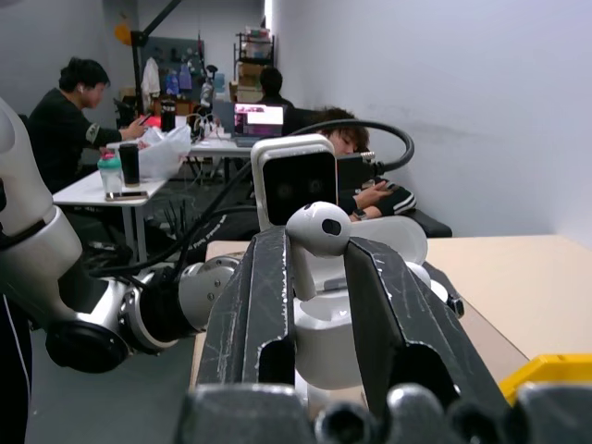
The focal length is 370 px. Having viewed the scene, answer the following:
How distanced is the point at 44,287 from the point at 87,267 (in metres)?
0.041

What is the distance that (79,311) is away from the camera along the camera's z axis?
29.9cm

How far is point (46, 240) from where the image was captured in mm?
280

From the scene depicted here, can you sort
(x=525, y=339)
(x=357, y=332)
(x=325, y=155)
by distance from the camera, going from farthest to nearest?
(x=525, y=339)
(x=325, y=155)
(x=357, y=332)

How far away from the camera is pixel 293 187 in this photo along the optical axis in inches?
7.92

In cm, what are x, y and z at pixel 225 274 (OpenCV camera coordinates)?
(-5.1, 4.1, 28.0)

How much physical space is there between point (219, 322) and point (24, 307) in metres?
0.314

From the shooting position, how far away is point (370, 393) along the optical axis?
0.235 feet

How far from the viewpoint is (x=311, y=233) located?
0.095 metres

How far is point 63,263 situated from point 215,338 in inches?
11.43

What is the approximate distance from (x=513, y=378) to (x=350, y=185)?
0.251 metres

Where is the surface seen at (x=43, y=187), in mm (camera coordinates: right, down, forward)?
(-196, -26, 285)

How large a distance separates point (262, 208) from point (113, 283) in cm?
18.7

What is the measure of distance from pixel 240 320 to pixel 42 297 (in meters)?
0.299

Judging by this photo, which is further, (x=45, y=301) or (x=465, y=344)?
(x=45, y=301)

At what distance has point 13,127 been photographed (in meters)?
0.249

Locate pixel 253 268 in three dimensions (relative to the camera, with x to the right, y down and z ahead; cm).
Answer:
(-0.8, 1.0, 7.3)

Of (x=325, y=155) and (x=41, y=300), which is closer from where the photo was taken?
(x=325, y=155)

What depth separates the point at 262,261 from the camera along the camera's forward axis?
0.075m

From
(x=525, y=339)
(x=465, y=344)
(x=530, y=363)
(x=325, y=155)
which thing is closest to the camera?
(x=465, y=344)

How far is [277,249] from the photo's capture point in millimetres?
80

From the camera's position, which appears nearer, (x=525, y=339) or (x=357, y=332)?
(x=357, y=332)

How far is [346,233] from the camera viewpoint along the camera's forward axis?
9.5cm
